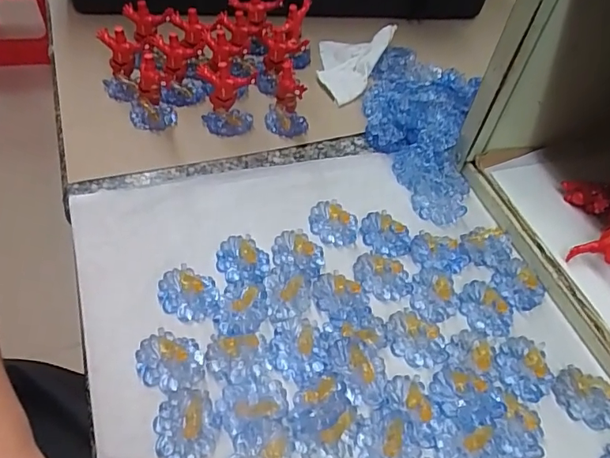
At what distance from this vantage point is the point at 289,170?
36.6cm

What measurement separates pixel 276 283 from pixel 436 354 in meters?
0.102

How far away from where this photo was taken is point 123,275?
30.2cm

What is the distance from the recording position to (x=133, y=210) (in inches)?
13.06

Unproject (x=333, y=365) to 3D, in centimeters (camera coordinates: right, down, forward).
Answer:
(1.5, 7.4, 27.3)

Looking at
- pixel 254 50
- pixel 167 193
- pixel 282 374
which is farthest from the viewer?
pixel 254 50

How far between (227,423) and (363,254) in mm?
134

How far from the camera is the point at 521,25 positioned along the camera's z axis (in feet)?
0.983

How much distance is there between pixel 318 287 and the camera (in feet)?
1.004

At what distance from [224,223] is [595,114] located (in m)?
0.279

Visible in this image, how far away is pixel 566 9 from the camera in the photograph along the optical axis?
0.289 metres

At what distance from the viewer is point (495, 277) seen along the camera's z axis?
1.074ft

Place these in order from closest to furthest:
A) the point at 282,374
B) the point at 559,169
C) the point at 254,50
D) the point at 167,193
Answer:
the point at 282,374
the point at 167,193
the point at 559,169
the point at 254,50

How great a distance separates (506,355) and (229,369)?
0.524 feet

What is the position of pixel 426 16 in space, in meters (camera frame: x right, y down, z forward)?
(0.123, -0.215, 0.507)

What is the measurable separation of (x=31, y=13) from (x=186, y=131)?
140.3 cm

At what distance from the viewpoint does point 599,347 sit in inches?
11.49

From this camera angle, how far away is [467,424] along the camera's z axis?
0.845ft

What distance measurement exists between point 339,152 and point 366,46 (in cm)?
12.9

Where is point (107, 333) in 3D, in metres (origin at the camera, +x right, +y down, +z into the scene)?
(-0.109, 0.058, 0.276)

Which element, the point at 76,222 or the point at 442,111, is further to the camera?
the point at 442,111

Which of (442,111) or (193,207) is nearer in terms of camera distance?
(193,207)
